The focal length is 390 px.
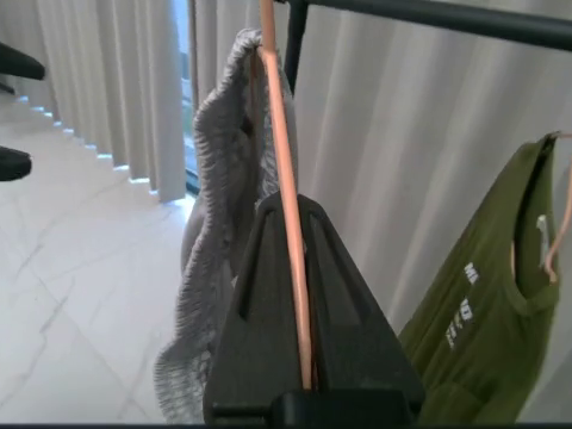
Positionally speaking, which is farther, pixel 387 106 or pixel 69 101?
pixel 69 101

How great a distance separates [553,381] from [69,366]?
1.444 m

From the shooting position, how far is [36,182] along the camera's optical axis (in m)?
2.015

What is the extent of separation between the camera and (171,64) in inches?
68.80

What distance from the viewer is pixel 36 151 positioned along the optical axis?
229.7 centimetres

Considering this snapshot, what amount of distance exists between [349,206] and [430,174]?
32.7 centimetres

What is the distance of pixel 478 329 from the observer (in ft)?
1.526

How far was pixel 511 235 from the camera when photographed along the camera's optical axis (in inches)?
16.85

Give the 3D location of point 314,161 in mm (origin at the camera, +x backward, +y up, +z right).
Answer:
(-1418, 193, 101)

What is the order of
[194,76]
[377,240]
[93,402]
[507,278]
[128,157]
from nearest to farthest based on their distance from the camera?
1. [507,278]
2. [93,402]
3. [377,240]
4. [194,76]
5. [128,157]

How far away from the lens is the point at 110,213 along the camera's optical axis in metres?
1.903

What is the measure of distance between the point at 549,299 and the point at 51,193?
7.195 ft

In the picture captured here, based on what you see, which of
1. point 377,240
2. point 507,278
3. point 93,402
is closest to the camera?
point 507,278

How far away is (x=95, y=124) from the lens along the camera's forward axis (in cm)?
232.0

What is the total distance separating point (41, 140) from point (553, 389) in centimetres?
292.6

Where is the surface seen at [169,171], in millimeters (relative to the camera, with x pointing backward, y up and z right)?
(-1967, 227, -607)

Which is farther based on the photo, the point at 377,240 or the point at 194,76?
the point at 194,76

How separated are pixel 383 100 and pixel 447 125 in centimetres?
20.6

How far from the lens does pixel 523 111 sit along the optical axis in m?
0.943

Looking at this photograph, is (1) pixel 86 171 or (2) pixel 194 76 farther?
(1) pixel 86 171

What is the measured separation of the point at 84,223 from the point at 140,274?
1.574 ft

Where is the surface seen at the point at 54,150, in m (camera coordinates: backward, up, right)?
(-2.361, 0.413, -1.499)

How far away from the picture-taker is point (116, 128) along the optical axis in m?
2.167
